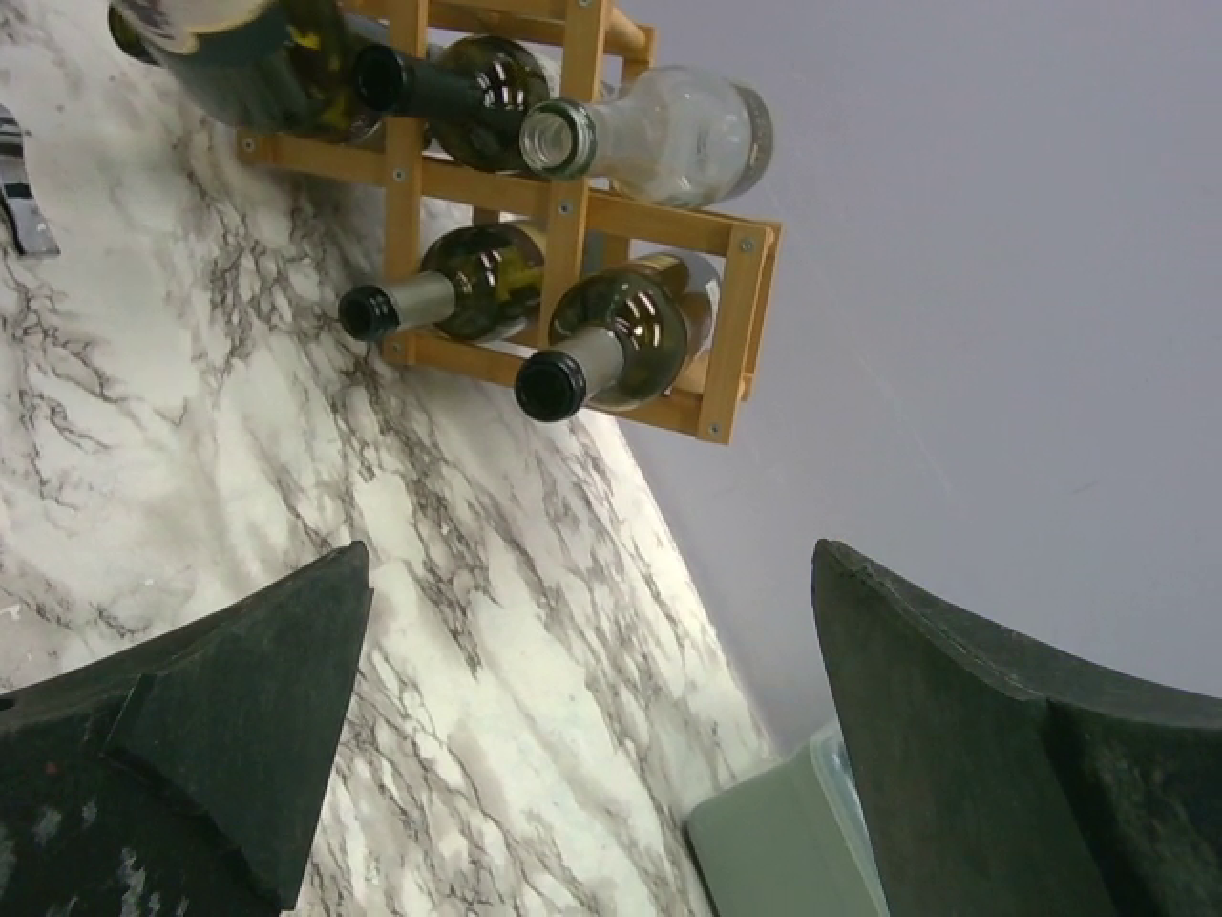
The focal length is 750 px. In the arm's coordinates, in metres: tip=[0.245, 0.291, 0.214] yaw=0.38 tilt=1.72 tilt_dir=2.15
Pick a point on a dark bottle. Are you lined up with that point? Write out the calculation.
Dark bottle: pixel (478, 287)
Spot straight below the gripper: (76, 870)
Offset right in the image ≈ 0.009 m
Offset up in the image ≈ 0.319 m
Image right, in the arm's axes = (cos(yaw), sin(yaw)) = (cos(0.38), sin(0.38)) = (0.929, 0.371)
Image up, in the arm's axes = (-sin(yaw), cos(yaw)) = (-0.371, 0.929)
Move = offset right * image right + offset up * image up = 0.009 * (0.929, 0.371) + 0.319 * (-0.371, 0.929) = (-0.110, 0.300) m
New position = tip + move = (0.245, 0.291) + (-0.110, 0.300) = (0.135, 0.591) m
Length of the move = sqrt((-0.110)^2 + 0.300^2) = 0.320 m
Lined up (within 0.02 m)? 0.320 >= 0.02, so no
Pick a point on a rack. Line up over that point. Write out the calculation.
Rack: pixel (592, 29)
Spot straight below the gripper: (76, 870)
Offset right in the image ≈ -0.052 m (measured parallel to the ground, though from here the point appears right of the landing spot)
Offset up in the image ≈ 0.339 m
Image right, in the arm's axes = (cos(yaw), sin(yaw)) = (cos(0.38), sin(0.38)) = (0.929, 0.371)
Image up, in the arm's axes = (-sin(yaw), cos(yaw)) = (-0.371, 0.929)
Move = offset right * image right + offset up * image up = -0.052 * (0.929, 0.371) + 0.339 * (-0.371, 0.929) = (-0.174, 0.296) m
New position = tip + move = (0.245, 0.291) + (-0.174, 0.296) = (0.071, 0.587) m
Length of the move = sqrt((-0.174)^2 + 0.296^2) = 0.343 m
Lined up already (within 0.02 m)? 0.343 >= 0.02, so no
